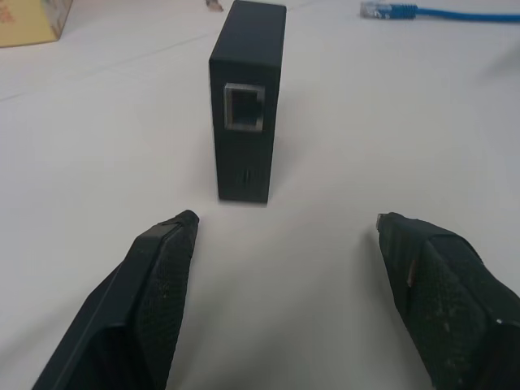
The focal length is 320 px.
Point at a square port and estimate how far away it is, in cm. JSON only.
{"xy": [244, 99], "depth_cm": 9.1}
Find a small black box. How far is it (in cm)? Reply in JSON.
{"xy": [246, 56], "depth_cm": 8.6}
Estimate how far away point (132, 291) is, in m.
0.061
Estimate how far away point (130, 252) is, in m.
0.073
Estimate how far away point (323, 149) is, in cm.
14.3
